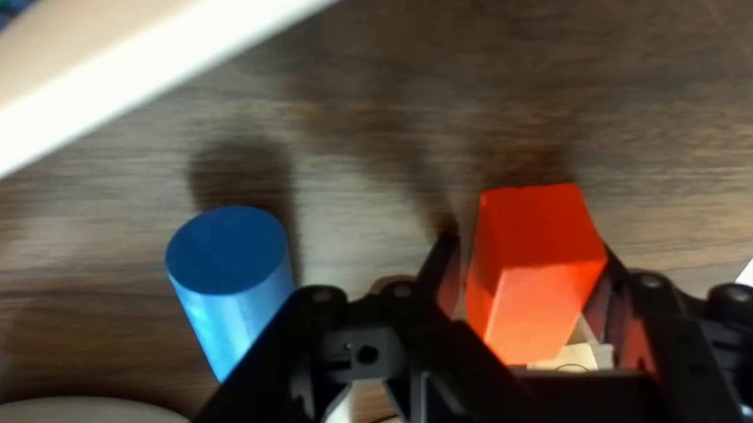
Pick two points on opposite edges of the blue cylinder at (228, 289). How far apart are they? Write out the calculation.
True size ≈ 2.8 cm
Edge pixels: (184, 310), (290, 261)
Size in the image = √((290 - 184)² + (310 - 261)²) = 117 px
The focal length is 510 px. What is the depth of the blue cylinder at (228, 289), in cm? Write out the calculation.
Depth = focal length · true size / size in the image = 510 · 2.8 / 117 = 12.2 cm
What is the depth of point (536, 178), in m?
0.148
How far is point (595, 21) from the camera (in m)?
0.112
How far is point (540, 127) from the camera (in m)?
0.133
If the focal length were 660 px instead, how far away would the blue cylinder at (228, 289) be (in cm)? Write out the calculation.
Depth = focal length · true size / size in the image = 660 · 2.8 / 117 = 15.8 cm
